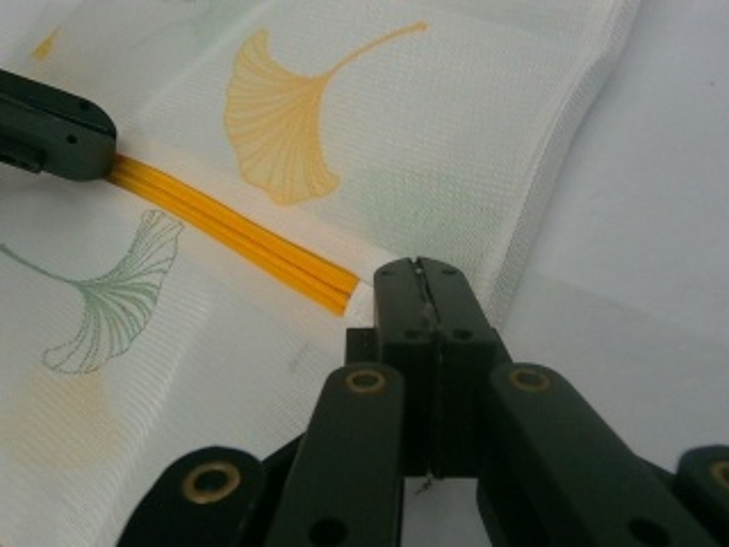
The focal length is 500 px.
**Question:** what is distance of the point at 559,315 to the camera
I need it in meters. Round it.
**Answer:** About 0.10 meters.

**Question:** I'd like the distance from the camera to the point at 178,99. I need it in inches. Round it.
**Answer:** About 7 inches.

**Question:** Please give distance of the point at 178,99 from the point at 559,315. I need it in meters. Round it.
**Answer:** About 0.14 meters.

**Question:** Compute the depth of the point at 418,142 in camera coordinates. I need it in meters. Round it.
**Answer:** About 0.13 meters.

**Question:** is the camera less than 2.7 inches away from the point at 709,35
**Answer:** No.

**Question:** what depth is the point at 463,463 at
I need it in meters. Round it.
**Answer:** About 0.08 meters.

